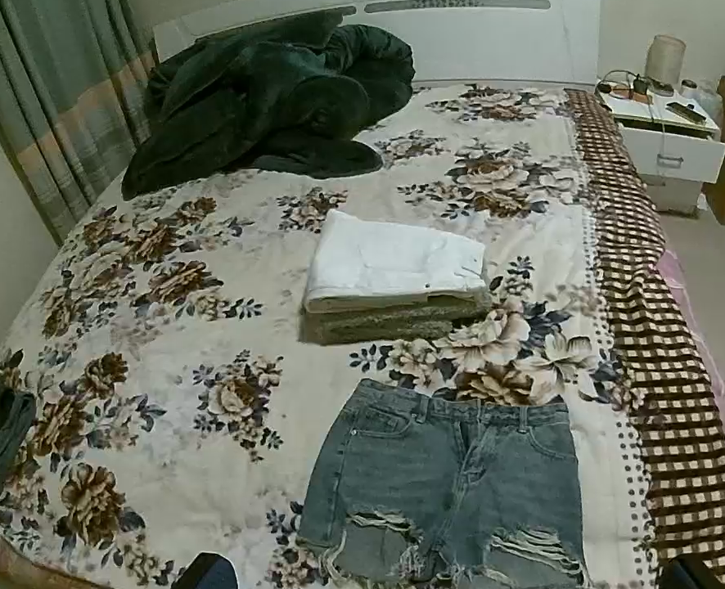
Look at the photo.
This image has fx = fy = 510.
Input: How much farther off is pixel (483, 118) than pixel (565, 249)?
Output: 57.7 centimetres.
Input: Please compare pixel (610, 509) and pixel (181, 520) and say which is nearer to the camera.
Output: Pixel (610, 509).
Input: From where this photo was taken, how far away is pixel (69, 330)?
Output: 123.0 centimetres.
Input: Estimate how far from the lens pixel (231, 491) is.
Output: 82.9 centimetres.
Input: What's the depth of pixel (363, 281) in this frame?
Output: 95.3 centimetres.
